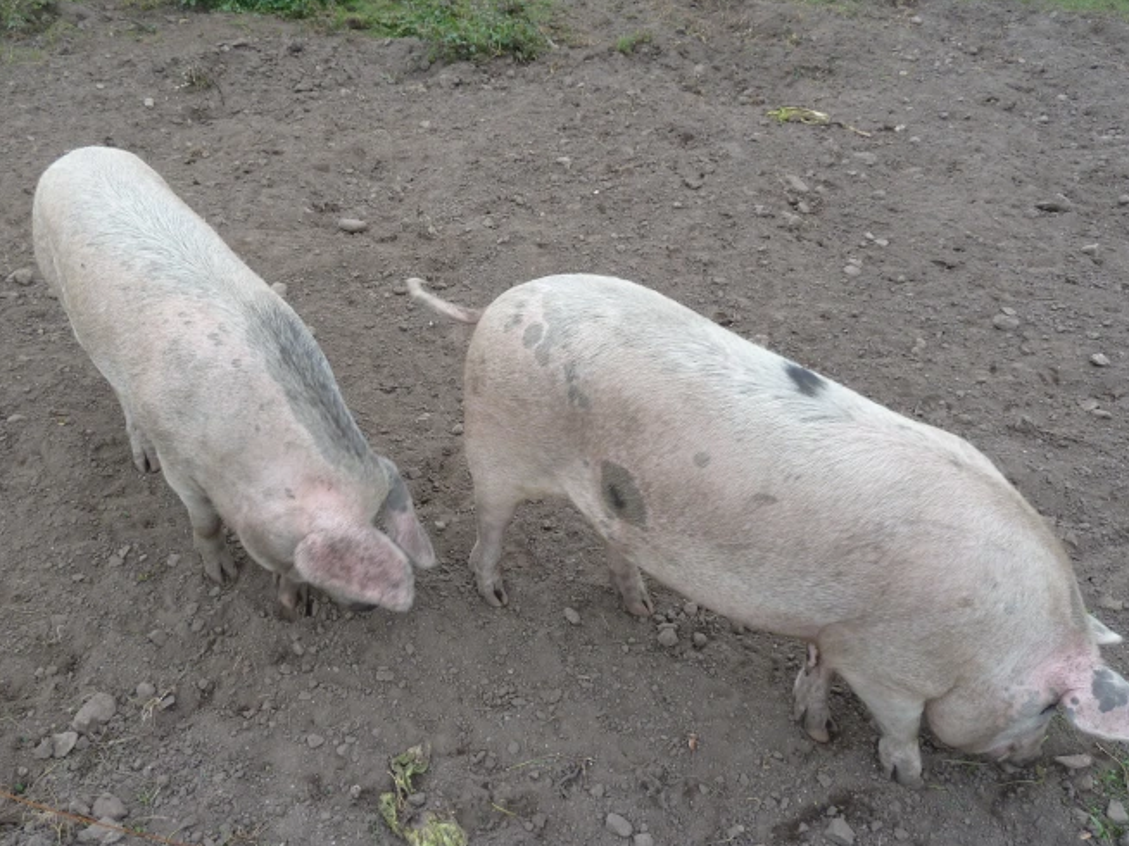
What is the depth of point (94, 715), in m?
2.98
